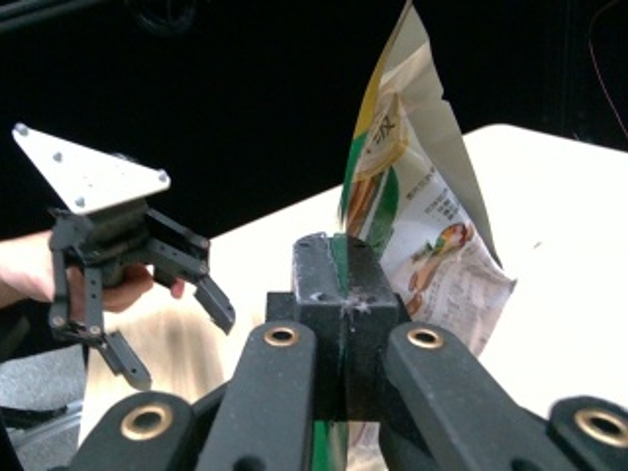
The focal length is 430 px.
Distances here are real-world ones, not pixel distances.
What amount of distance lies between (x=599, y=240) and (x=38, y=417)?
140.1cm

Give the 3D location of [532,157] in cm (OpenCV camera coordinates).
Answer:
(26.0, -9.3, 52.5)

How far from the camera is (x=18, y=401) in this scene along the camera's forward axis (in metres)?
1.26

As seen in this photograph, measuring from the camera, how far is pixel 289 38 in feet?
3.45

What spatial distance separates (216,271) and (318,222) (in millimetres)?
133

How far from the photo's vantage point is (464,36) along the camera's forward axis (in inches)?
47.57

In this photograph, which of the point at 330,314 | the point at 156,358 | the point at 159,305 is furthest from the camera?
the point at 159,305

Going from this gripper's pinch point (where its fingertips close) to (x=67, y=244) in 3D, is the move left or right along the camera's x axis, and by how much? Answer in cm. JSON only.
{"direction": "left", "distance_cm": 16.6}

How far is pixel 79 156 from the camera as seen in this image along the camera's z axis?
0.25 m

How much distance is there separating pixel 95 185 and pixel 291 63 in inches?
36.44

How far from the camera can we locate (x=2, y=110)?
0.89 metres

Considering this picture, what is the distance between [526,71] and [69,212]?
4.585ft

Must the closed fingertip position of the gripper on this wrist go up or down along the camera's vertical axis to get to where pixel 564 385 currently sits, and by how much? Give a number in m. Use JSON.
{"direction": "down", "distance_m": 0.085}

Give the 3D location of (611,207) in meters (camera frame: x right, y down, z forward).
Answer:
(0.273, -0.026, 0.410)

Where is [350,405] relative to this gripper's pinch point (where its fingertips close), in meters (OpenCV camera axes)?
(0.006, 0.026, -0.030)

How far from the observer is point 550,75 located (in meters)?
1.32

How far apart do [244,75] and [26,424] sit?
45.12 inches

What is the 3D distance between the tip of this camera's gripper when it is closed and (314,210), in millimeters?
429

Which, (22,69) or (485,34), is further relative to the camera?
(485,34)

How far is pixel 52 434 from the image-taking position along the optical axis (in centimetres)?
113.5

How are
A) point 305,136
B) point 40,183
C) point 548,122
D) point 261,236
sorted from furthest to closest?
point 548,122 > point 305,136 > point 40,183 > point 261,236

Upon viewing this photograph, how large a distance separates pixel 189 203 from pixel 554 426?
1.13 meters

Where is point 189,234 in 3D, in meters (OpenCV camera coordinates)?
(-0.095, -0.001, 0.320)

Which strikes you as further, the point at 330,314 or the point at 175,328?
the point at 175,328

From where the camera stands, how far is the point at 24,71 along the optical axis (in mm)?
874

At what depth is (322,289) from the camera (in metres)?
0.09
